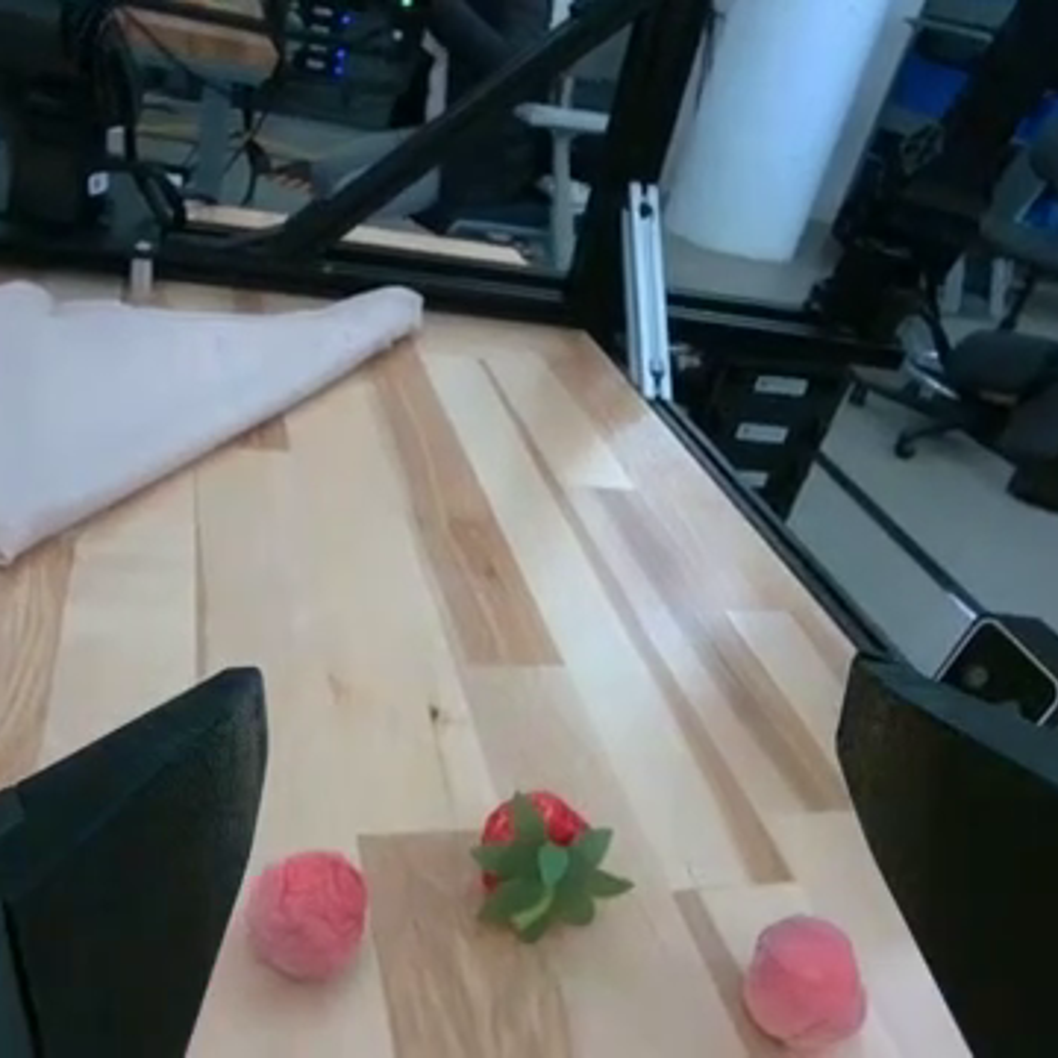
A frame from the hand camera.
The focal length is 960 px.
(1) Is the width of the strawberry above 9 cm? Answer yes or no.
Solution: no
(2) Along the viewing direction, how far away is the strawberry? Roughly is fine.
Solution: 25 cm
